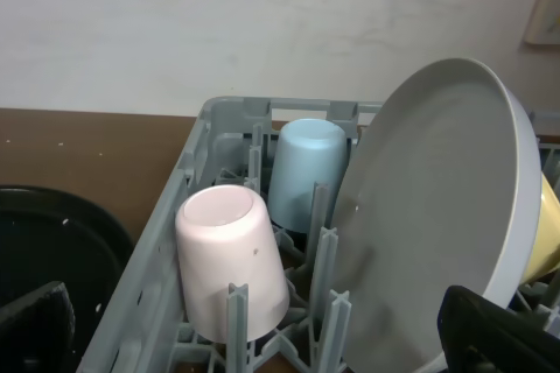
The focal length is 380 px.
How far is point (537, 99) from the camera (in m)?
0.580
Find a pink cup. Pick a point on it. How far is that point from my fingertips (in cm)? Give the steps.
Where the fingertips would meet: at (249, 303), depth ≈ 9.5 cm
Pink cup: at (230, 258), depth ≈ 22.2 cm
Forward = object depth - fingertip depth = 22.2 - 9.5 = 12.7 cm
Right of the fingertips ≈ -1.1 cm
Down from the fingertips ≈ 2.0 cm
Total distance = sqrt(forward^2 + right^2 + down^2) = sqrt(12.7^2 + (-1.1)^2 + 2.0^2) = 12.9 cm
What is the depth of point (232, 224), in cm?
22.2
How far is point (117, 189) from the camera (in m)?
0.445
